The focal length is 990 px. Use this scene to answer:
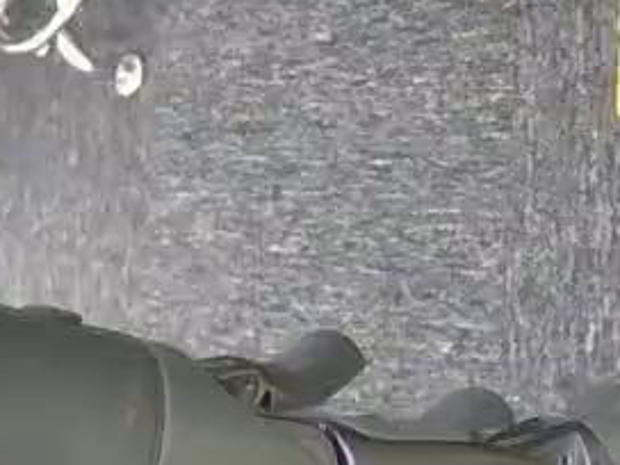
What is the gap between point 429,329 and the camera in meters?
0.88

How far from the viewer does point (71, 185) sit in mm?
1291

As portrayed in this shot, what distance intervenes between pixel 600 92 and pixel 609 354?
20.9 centimetres

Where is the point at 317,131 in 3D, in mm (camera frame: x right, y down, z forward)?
(11, -103, 997)

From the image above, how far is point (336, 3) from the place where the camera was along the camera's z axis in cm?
98.8

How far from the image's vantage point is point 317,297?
98.5 centimetres

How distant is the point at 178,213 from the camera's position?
3.750ft

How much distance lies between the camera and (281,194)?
1029 mm

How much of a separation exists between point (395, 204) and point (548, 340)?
0.20 m

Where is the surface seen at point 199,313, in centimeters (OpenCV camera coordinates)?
(-11.3, 8.5, 111.0)

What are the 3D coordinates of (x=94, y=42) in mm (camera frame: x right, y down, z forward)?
(-262, -239, 1267)

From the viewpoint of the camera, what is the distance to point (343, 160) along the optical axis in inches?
38.23

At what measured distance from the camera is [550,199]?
31.37 inches

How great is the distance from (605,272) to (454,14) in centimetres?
27.9

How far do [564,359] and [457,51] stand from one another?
0.29 m

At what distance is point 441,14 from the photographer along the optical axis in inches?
35.08

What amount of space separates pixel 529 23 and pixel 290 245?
1.122ft
